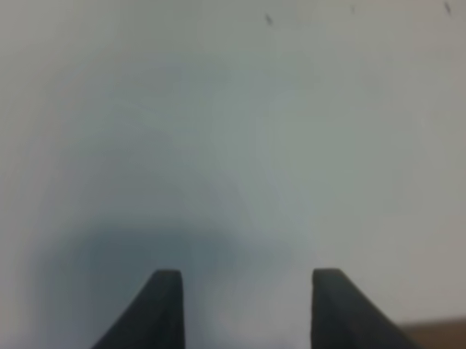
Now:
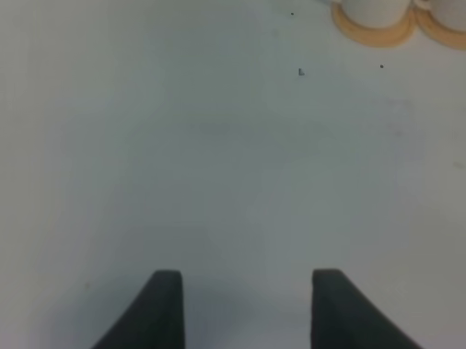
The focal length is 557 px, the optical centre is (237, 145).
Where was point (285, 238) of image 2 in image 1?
[259, 195]
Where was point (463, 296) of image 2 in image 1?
[441, 242]
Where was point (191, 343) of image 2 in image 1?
hidden
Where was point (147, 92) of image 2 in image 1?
[106, 48]
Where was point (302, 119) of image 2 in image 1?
[272, 68]
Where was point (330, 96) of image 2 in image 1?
[300, 42]
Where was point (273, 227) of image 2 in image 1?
[247, 185]
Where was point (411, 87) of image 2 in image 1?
[384, 28]
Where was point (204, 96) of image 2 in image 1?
[168, 49]
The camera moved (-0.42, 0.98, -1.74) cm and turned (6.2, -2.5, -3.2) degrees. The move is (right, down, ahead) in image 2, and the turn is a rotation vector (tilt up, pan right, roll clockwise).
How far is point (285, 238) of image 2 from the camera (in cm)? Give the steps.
Same point in image 1: (259, 195)
Lens distortion: small
With the camera's turn undone = (259, 195) rotated by (-6.2, 2.5, 3.2) degrees = (279, 259)
Disparity in y = 259 − 238 = 21 px
Pixels from centre = 259 − 145 = 114 px
Depth = (focal length × move down − pixels from centre × move ahead) ÷ disparity = (557 × 0.98 − 114 × (-1.74)) ÷ 21 = (545.86 − (-198.36)) ÷ 21 = 744.22 ÷ 21 = 35.4 cm
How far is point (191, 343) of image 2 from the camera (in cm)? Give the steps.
Same point in image 1: hidden, so can't triangulate
Depth ≈ 30.9 cm
